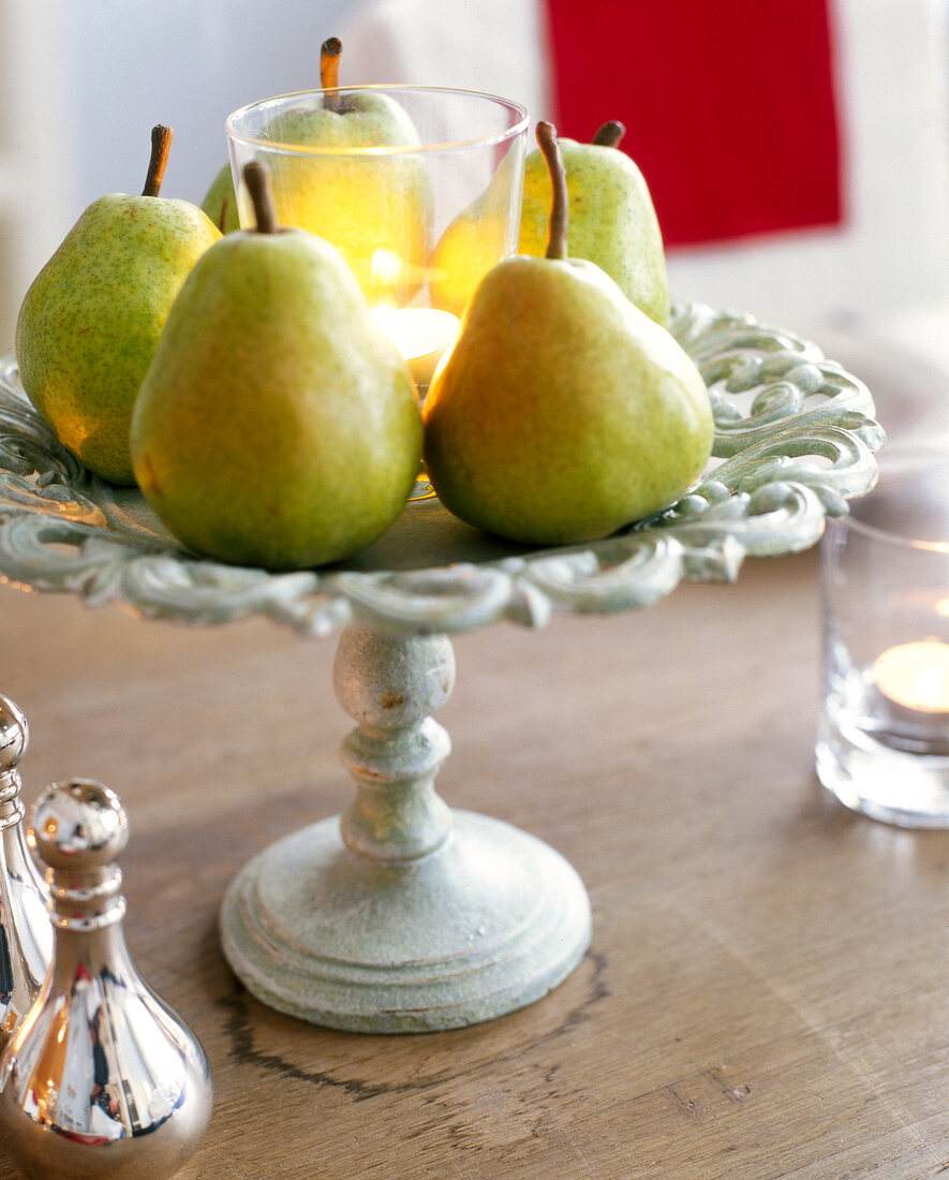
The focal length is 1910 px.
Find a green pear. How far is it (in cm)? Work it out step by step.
Location: (561, 402)
Endpoints: (544, 122), (572, 541)
Apparent size = sqrt((572 - 544)**2 + (541 - 122)**2) = 420 px
True size ~ 11.0 cm
Distance = focal length * true size / apparent size = 1910 * 11.0 / 420 = 50.0 cm
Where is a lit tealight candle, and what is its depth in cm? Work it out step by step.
Location: (419, 337)
Endpoints: (401, 308), (438, 364)
Apparent size = sqrt((438 - 401)**2 + (364 - 308)**2) = 67 px
True size ~ 2.0 cm
Distance = focal length * true size / apparent size = 1910 * 2.0 / 67 = 57.0 cm
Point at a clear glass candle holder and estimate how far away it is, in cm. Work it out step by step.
Location: (394, 192)
Endpoints: (269, 98), (490, 266)
Apparent size = sqrt((490 - 269)**2 + (266 - 98)**2) = 278 px
True size ~ 8.1 cm
Distance = focal length * true size / apparent size = 1910 * 8.1 / 278 = 55.7 cm
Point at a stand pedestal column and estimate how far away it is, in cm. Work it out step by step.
Location: (401, 875)
Endpoints: (387, 635), (412, 1028)
Apparent size = sqrt((412 - 387)**2 + (1028 - 635)**2) = 394 px
True size ~ 12.3 cm
Distance = focal length * true size / apparent size = 1910 * 12.3 / 394 = 59.6 cm
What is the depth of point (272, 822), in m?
0.68
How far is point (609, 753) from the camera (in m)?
0.73
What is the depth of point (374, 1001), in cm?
57.5
